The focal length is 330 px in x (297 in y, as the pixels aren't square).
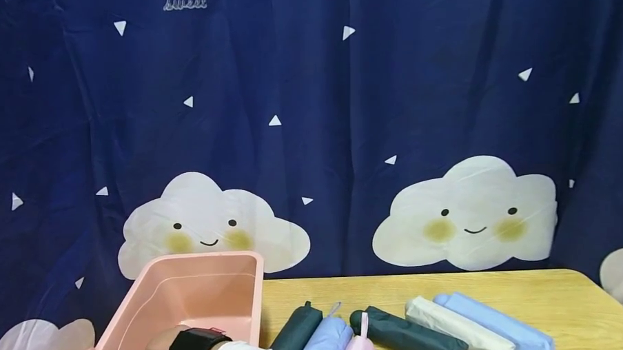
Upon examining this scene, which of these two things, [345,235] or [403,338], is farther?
[345,235]

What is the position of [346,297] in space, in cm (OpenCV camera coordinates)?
(7.4, 29.1, 69.7)

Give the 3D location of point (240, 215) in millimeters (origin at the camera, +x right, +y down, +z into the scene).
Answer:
(-157, 99, 711)

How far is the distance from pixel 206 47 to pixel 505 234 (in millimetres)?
751

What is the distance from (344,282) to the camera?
754 mm

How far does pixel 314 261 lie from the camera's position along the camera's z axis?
30.44 inches

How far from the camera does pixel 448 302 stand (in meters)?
0.643

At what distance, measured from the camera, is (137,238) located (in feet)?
2.266

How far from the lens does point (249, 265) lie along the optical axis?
58.6cm

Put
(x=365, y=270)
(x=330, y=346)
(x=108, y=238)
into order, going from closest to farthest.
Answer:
(x=330, y=346), (x=108, y=238), (x=365, y=270)

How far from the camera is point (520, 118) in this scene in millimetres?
676

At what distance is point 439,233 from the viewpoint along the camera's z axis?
0.768 meters

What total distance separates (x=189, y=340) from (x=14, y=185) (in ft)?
0.979

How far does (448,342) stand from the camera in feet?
1.768

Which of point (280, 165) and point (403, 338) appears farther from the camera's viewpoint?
point (280, 165)

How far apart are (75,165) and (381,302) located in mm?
646

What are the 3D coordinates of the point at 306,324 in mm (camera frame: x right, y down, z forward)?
(-8, 305, 586)

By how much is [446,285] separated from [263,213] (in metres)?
0.432

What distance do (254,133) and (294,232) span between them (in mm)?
259

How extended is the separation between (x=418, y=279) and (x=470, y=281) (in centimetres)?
10.4

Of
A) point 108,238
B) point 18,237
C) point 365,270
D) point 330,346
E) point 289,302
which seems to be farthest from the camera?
point 365,270

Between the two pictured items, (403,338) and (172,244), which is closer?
(403,338)

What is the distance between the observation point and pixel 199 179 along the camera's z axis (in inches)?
27.09
